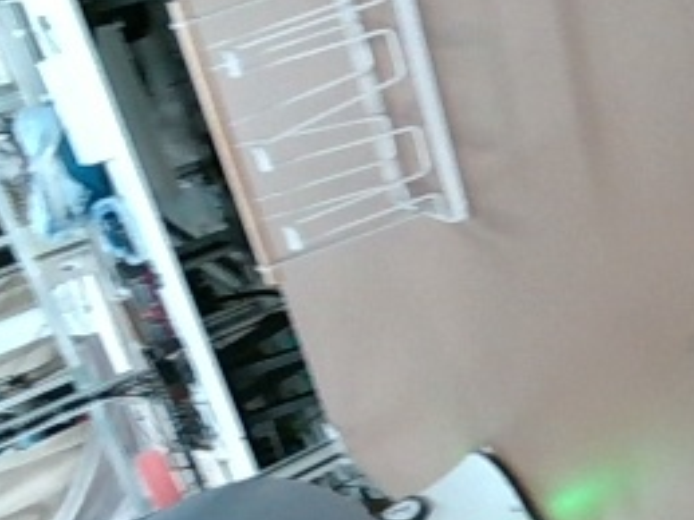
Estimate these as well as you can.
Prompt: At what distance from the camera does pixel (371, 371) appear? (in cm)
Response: 149 centimetres

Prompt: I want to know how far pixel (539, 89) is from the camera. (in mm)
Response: 780 millimetres

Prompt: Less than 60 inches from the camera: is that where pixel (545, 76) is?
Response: Yes

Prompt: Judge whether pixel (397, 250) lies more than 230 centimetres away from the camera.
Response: No

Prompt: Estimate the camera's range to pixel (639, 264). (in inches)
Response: 29 inches

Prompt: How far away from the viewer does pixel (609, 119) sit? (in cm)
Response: 71 centimetres

